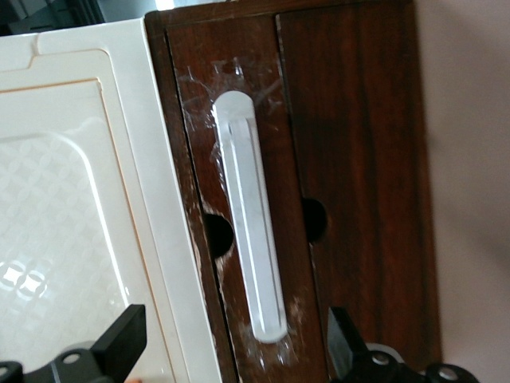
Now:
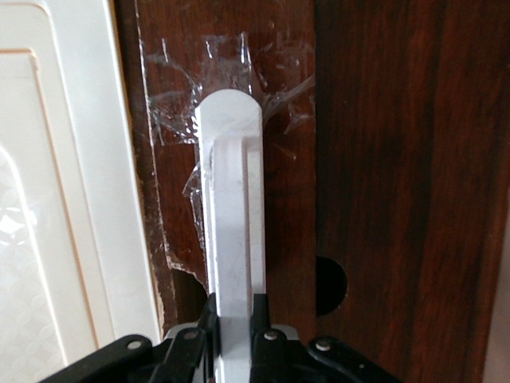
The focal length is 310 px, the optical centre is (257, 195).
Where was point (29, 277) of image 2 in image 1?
[98, 244]
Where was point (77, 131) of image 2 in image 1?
[130, 129]
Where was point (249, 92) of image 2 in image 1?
[244, 91]
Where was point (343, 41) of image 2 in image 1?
[300, 50]
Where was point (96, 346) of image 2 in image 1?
[151, 294]
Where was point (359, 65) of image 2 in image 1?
[312, 64]
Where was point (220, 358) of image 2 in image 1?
[251, 259]
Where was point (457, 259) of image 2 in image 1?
[401, 189]
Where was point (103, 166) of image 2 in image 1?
[149, 151]
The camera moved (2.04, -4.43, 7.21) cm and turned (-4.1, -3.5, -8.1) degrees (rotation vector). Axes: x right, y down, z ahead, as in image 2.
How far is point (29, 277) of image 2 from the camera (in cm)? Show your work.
In image 1: (98, 244)
Lens distortion: small
With the camera's turn undone = (98, 244) rotated by (4.1, 3.5, 8.1) degrees = (119, 200)
Parallax in x = 119 - 29 = 90 px
Pixels from centre = 119 - 257 = -138 px
Depth = (focal length * move right - pixels from centre * move ahead) / parallax = (310 * 2.04 - (-138) * 7.21) / 90 = (632.4 - (-994.98)) / 90 = 1627.38 / 90 = 18.1 cm
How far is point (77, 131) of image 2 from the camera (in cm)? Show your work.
In image 1: (130, 129)
Lens distortion: small
With the camera's turn undone = (130, 129) rotated by (4.1, 3.5, 8.1) degrees = (161, 91)
Parallax in x = 161 - 77 = 84 px
Pixels from centre = 161 - 257 = -96 px
Depth = (focal length * move right - pixels from centre * move ahead) / parallax = (310 * 2.04 - (-96) * 7.21) / 84 = (632.4 - (-692.16)) / 84 = 1324.56 / 84 = 15.8 cm
